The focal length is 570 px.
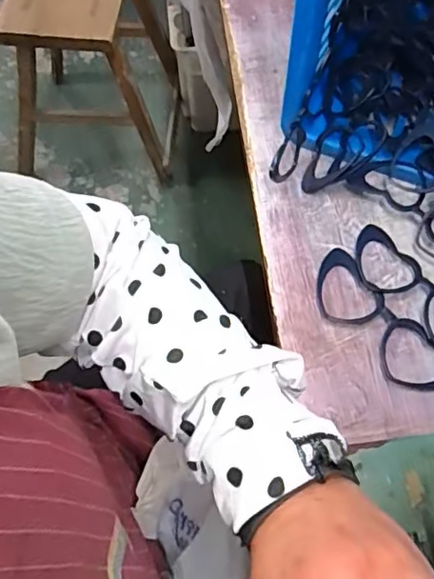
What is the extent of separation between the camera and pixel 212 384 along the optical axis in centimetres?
31.0

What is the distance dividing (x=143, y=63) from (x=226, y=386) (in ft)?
5.11

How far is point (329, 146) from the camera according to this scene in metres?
0.57

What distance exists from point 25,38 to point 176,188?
0.59 metres

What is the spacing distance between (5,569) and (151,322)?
13.4 cm

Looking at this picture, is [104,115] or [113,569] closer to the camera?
[113,569]

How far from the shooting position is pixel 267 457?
0.971ft

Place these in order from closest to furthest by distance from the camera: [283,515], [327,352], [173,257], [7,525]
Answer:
1. [7,525]
2. [283,515]
3. [173,257]
4. [327,352]

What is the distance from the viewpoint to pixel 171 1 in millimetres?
1266

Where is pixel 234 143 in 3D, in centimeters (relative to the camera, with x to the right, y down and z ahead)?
(4.7, -38.7, 144.1)

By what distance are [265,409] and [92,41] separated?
881 mm

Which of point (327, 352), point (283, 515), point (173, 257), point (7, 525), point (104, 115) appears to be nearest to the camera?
point (7, 525)

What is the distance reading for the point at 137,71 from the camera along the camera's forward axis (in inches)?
65.67

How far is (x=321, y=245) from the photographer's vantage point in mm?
532

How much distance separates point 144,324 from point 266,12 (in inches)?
20.32

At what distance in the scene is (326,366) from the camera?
1.589 feet

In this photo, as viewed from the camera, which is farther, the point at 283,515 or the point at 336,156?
the point at 336,156

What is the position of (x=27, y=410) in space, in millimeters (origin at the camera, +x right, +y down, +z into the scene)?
(-84, 51, 271)

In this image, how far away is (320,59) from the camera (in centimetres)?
52.4

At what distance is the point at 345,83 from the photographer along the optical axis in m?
0.60

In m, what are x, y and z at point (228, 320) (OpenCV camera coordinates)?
(0.008, 0.015, 0.343)

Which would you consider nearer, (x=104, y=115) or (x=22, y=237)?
(x=22, y=237)

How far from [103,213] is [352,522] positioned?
0.678 feet
